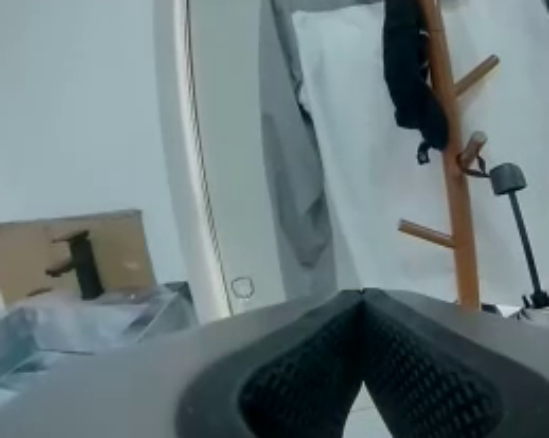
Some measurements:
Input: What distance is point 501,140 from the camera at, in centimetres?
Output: ~36 centimetres
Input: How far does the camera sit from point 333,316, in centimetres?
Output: ~10 centimetres
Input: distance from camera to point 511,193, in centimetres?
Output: ~28 centimetres
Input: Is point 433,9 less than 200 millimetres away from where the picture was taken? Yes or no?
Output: no
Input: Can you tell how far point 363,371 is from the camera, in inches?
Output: ~4 inches
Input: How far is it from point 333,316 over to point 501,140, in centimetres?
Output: ~42 centimetres
